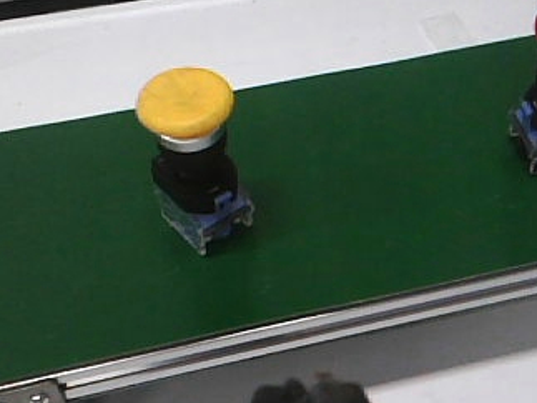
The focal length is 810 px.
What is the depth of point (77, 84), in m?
0.543
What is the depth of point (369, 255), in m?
0.356
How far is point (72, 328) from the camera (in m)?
0.336
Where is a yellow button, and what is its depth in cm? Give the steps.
Position in the image: (185, 104)
Edges: (137, 102), (233, 102)
Apparent span = 233 - 137 = 96 px
Physical span ≈ 3.6 cm
Depth = focal length × physical span / apparent span = 810 × 3.6 / 96 = 30.4 cm
